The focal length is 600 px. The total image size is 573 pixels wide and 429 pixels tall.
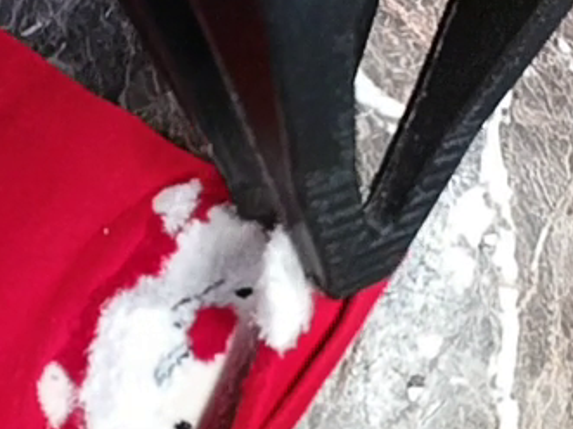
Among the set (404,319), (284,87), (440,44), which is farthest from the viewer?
(404,319)

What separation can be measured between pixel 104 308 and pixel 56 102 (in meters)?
0.048

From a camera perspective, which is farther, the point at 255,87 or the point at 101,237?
the point at 101,237

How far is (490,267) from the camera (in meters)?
0.141

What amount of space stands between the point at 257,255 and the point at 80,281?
0.035m

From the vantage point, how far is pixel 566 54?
0.534 feet

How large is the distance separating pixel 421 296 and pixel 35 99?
9.9 cm

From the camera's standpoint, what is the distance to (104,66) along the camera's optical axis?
0.436 ft

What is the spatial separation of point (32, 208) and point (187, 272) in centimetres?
3.6

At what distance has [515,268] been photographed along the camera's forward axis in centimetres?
14.2

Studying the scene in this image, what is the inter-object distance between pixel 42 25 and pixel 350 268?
0.315 feet

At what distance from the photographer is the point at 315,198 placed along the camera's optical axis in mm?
79

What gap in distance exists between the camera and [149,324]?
0.107 meters

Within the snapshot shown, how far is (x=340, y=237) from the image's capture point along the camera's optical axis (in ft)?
0.291

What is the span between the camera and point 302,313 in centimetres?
9.6

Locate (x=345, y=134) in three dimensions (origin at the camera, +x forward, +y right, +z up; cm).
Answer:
(7.2, 0.7, 1.0)

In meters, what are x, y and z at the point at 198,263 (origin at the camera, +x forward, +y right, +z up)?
(0.114, -0.017, -0.010)

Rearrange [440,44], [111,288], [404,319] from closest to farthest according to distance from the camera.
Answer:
[440,44] < [111,288] < [404,319]

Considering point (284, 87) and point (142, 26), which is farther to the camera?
point (142, 26)

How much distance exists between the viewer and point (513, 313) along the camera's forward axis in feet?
0.458

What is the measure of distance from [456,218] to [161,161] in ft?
0.234

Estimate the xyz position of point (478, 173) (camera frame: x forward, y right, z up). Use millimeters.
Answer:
(146, 49, 10)

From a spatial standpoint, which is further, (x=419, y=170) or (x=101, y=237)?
(x=101, y=237)
